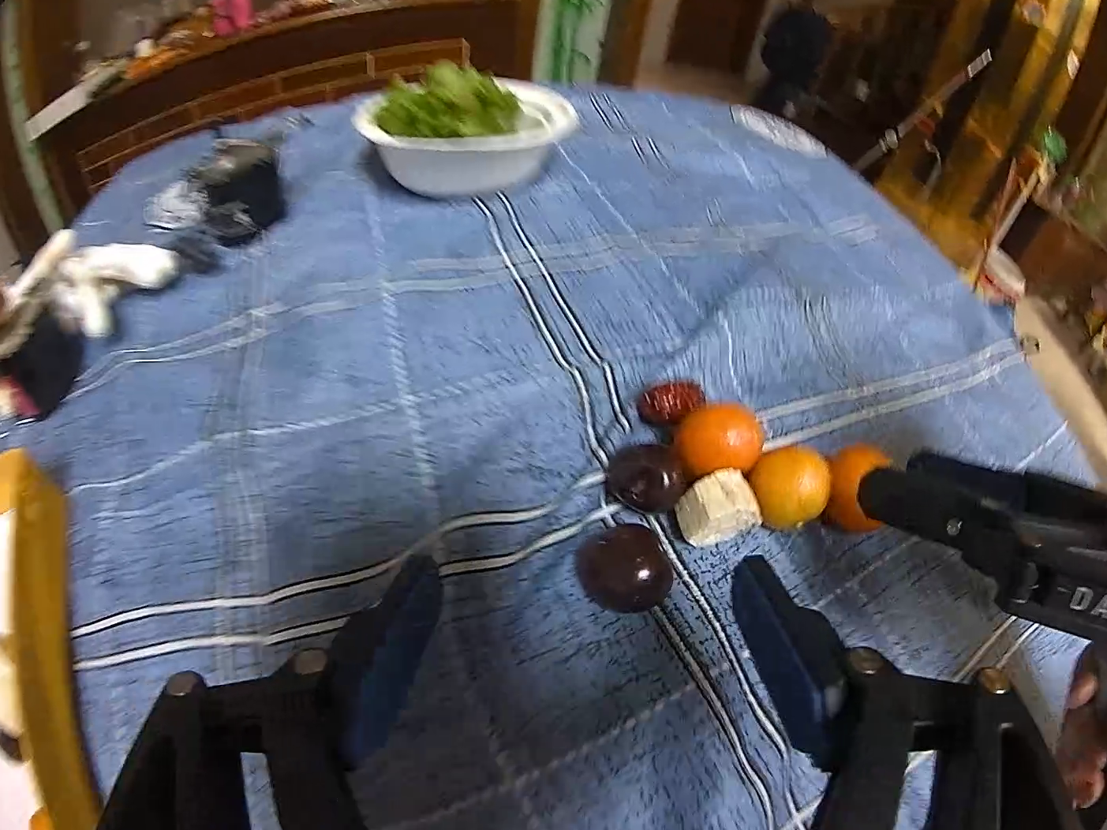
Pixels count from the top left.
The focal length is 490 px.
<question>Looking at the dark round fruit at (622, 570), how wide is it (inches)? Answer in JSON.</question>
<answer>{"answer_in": 1.1}</answer>
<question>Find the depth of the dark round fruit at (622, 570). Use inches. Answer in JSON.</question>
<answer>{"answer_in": 5.7}</answer>
